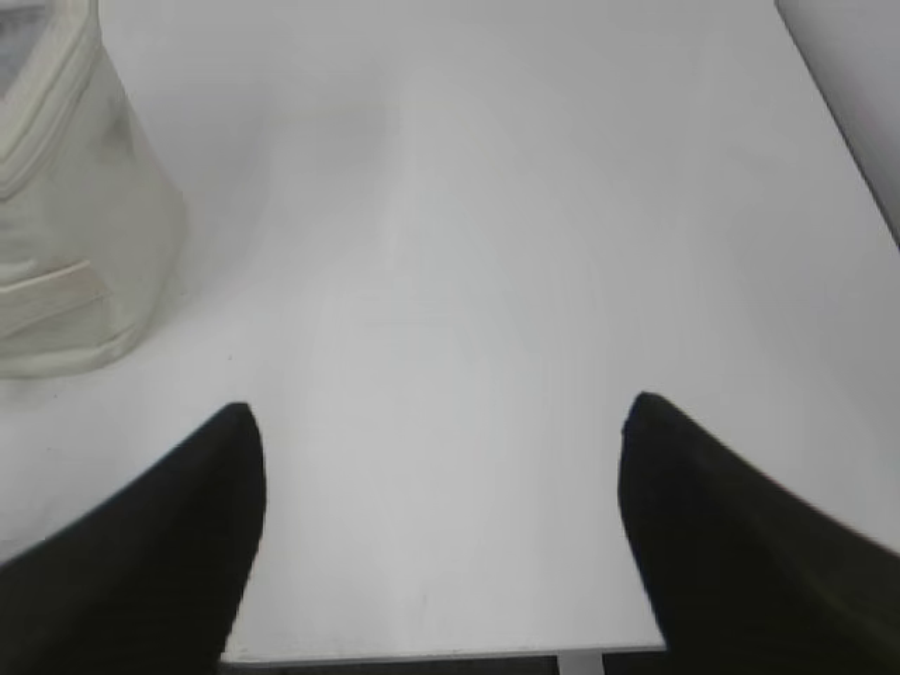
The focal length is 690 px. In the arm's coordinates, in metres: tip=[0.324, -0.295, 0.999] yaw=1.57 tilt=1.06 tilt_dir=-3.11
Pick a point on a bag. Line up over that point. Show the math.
Bag: at (69, 239)
Going straight down, the gripper lands at: (469, 668)
Error right in the picture ~ -0.169 m
Error up in the picture ~ 0.158 m
Picture right, in the arm's axes = (cos(yaw), sin(yaw)) = (cos(1.57), sin(1.57)) = (0.001, 1.000)
Picture up, in the arm's axes = (-sin(yaw), cos(yaw)) = (-1.000, 0.001)
Move = error right * picture right + error up * picture up = -0.169 * (0.001, 1.000) + 0.158 * (-1.000, 0.001) = (-0.158, -0.169) m
Target = tip + move = (0.324, -0.295) + (-0.158, -0.169) = (0.166, -0.464) m
Distance to move = sqrt((-0.158)**2 + (-0.169)**2) = 0.231 m
Already lined up (within 0.02 m)? 0.231 >= 0.02, so no
